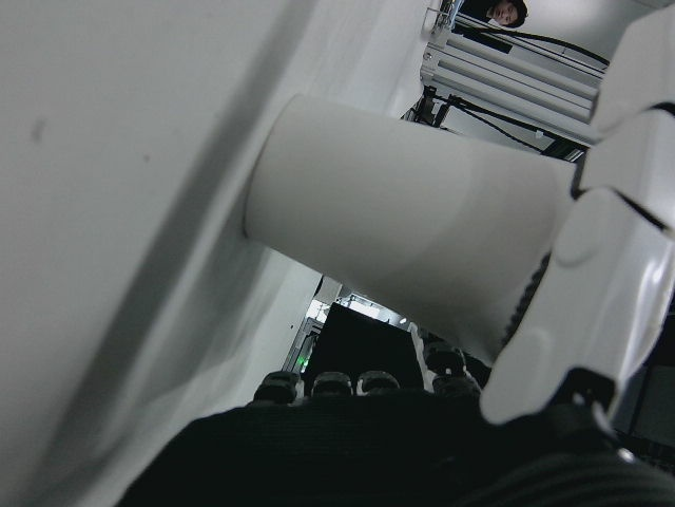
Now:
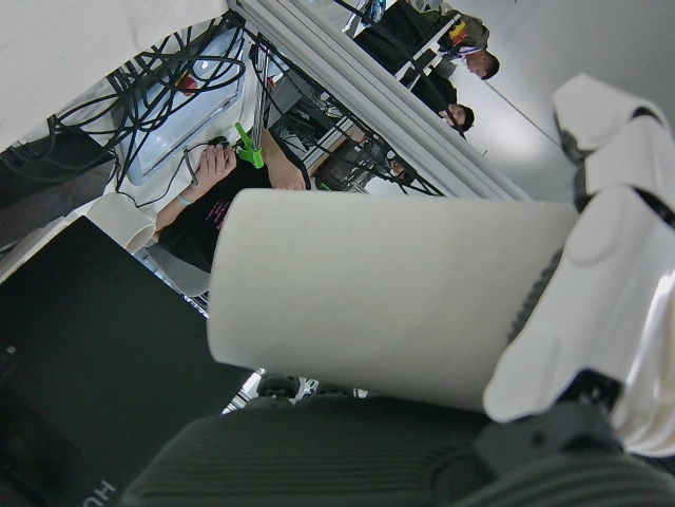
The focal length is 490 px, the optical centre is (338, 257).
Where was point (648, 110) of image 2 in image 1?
on the gripper
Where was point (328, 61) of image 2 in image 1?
[536, 102]
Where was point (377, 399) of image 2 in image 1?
on the gripper
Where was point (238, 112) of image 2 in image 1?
hidden
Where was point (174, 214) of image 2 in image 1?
hidden
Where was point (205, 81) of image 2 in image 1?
hidden
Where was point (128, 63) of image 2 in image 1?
hidden
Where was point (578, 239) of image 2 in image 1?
on the gripper
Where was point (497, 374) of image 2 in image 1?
on the gripper
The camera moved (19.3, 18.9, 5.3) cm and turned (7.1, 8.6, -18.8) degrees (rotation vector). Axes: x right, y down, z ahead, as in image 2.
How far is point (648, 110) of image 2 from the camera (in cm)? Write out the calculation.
In image 1: it moves with the camera, so can't triangulate
Depth by eye ≈ 8.2 cm
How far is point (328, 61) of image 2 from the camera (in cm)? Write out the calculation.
In image 1: (536, 102)
Lens distortion: small
Without the rotation = (536, 102) rotated by (-7.1, -8.6, 18.8) degrees = (479, 226)
Shift in y = 226 - 61 = 165 px
Pixels from centre = 226 - 257 = -31 px
Depth = (focal length × move down - pixels from centre × move ahead) / shift = (490 × 18.9 - (-31) × 5.3) / 165 = (9261 - (-164.3)) / 165 = 9425.3 / 165 = 57.1 cm
